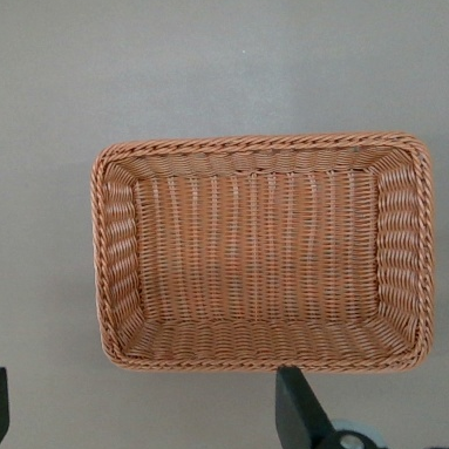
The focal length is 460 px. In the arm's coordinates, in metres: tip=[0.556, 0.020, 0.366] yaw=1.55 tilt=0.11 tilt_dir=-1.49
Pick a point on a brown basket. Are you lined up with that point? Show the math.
Brown basket: at (252, 252)
Where the gripper would land: (198, 227)
Gap right in the image ≈ 0.062 m
Gap up in the image ≈ -0.029 m
Image right, in the arm's axes = (cos(yaw), sin(yaw)) = (cos(1.55), sin(1.55)) = (0.021, 1.000)
Image up, in the arm's axes = (-sin(yaw), cos(yaw)) = (-1.000, 0.021)
Move = gap right · image right + gap up · image up = 0.062 · (0.021, 1.000) + (-0.029) · (-1.000, 0.021) = (0.030, 0.061) m
Goal = tip + move = (0.556, 0.020) + (0.030, 0.061) = (0.586, 0.081) m
Distance to move = √(0.030² + 0.061²) = 0.068 m
Lined up (within 0.02 m)? 0.068 ≥ 0.02, so no
